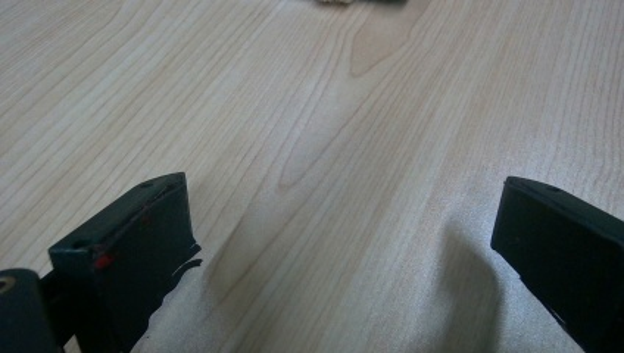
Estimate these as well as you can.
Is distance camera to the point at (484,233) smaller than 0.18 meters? Yes
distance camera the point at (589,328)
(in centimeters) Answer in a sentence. The distance between the lens and the point at (589,328) is 6.2 centimeters.
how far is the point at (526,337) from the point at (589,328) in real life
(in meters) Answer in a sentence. From the point at (589,328) to the point at (526,337) it is 0.030 meters.
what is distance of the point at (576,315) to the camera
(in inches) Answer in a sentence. From where the picture was taken, the point at (576,315) is about 2.6 inches away.
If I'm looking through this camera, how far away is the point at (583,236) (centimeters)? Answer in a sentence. The camera sees the point at (583,236) at a depth of 6.2 centimeters.
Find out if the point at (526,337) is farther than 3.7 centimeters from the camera Yes
